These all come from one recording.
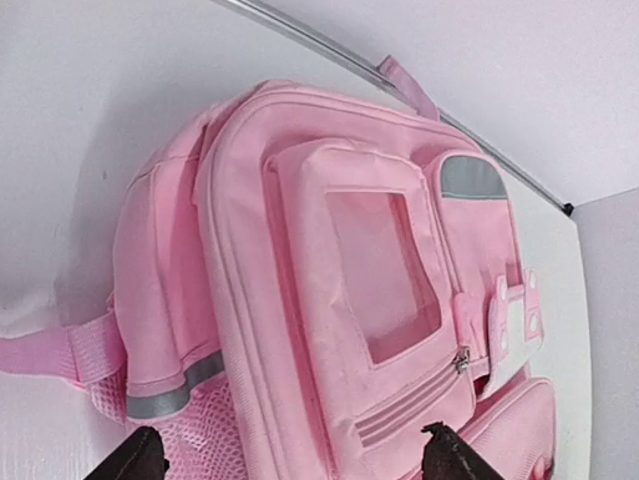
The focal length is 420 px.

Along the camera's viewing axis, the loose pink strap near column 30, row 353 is 17.7 cm out.
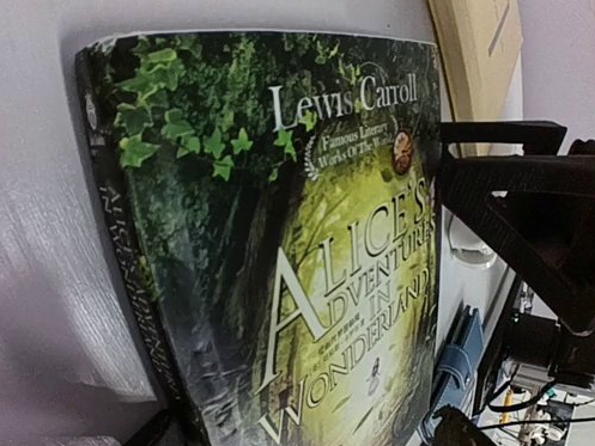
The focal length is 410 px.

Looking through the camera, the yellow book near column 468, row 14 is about 19.3 cm away.
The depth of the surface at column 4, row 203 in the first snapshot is 18.4 cm.
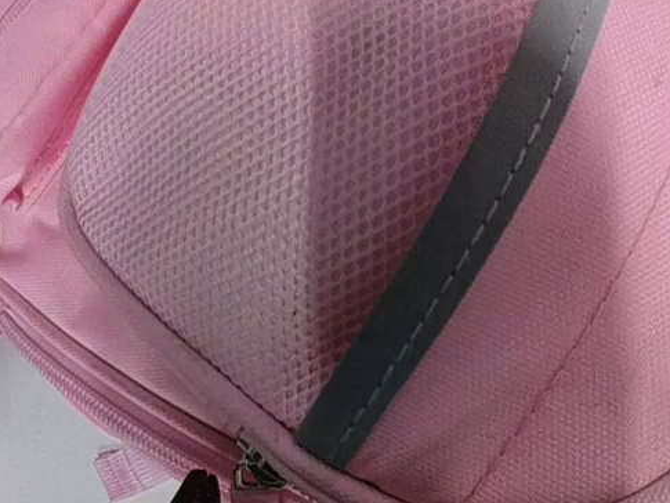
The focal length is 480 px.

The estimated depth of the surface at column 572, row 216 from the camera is 6.9 cm.
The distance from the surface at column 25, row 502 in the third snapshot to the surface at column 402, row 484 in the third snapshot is 29.5 cm.
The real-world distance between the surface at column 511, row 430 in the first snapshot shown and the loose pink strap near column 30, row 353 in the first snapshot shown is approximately 29.2 cm.
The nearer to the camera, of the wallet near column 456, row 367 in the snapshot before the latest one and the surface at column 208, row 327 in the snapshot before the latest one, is the surface at column 208, row 327 in the snapshot before the latest one.
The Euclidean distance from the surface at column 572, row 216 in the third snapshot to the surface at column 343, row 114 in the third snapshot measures 3.9 cm.
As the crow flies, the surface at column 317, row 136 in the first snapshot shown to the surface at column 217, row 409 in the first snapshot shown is 12.5 cm.
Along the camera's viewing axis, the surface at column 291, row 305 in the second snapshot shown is 10.7 cm out.
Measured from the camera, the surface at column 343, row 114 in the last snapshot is 7.1 cm away.
